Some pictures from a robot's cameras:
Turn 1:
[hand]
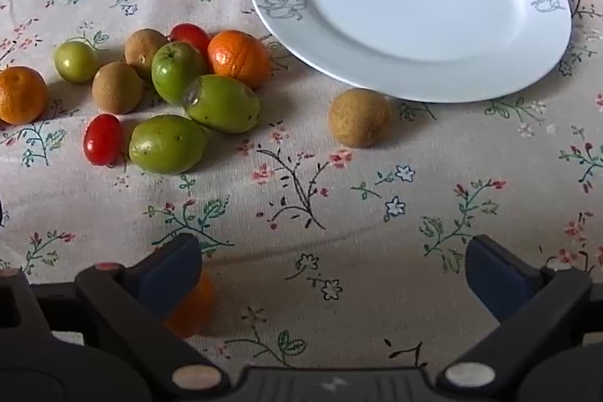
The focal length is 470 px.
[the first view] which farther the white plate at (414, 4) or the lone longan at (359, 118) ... white plate
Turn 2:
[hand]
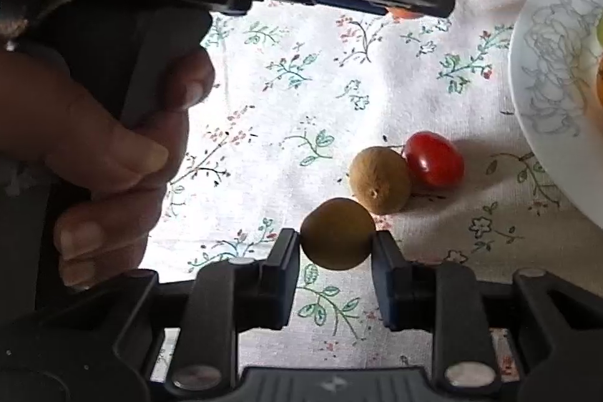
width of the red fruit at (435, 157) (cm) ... 2.9
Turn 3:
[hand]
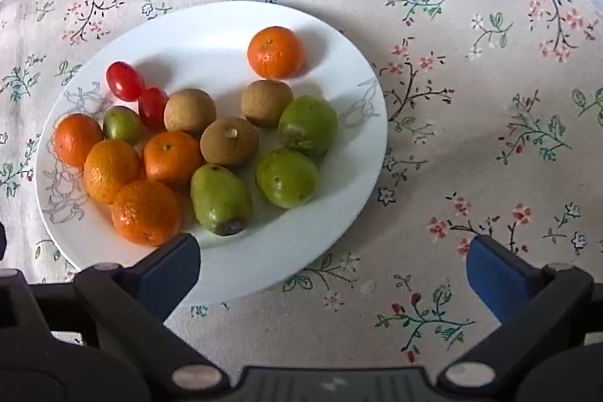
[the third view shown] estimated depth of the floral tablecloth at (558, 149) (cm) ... 24.3
